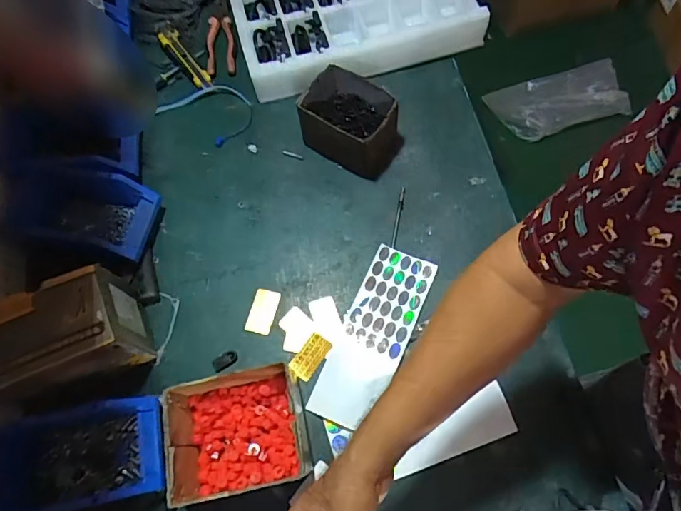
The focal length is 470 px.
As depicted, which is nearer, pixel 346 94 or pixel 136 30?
pixel 346 94

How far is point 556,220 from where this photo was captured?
0.329 m

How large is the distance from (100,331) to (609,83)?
71.33 inches

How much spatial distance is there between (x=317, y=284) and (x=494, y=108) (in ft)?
4.052

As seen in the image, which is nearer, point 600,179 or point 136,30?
point 600,179

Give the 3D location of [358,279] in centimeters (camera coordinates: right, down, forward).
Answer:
(2.8, 3.6, 71.4)

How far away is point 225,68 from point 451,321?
0.652 metres

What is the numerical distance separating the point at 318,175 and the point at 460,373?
0.459 meters

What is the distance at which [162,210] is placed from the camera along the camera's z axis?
2.469ft

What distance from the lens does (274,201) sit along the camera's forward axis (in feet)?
2.509

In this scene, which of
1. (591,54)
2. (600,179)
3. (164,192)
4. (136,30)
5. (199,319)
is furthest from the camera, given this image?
(591,54)

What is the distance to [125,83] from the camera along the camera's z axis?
2.581 feet

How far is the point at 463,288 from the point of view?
39.4 cm

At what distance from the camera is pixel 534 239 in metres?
0.356

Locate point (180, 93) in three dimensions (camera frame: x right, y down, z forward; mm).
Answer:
(-274, -280, 827)

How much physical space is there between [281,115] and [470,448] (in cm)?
60.9

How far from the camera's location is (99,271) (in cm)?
60.3

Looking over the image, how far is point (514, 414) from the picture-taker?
24.35 inches

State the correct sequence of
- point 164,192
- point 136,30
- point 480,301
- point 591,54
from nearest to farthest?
point 480,301 → point 164,192 → point 136,30 → point 591,54

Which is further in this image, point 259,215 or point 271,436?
point 259,215

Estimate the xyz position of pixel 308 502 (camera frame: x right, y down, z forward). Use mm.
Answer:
(-29, 226, 431)

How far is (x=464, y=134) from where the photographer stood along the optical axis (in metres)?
0.789

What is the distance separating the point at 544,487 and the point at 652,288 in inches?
17.48
